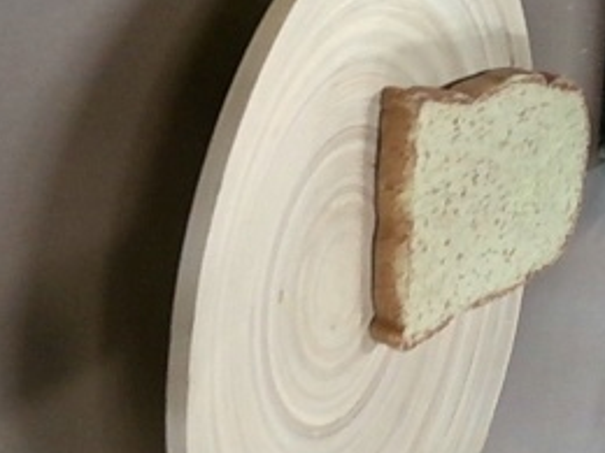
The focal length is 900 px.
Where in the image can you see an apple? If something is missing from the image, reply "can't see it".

can't see it

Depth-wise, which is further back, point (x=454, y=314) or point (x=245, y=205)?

point (x=454, y=314)

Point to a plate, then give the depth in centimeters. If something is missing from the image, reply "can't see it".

(x=299, y=389), 36 centimeters

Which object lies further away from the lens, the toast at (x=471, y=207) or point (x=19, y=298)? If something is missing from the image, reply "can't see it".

the toast at (x=471, y=207)

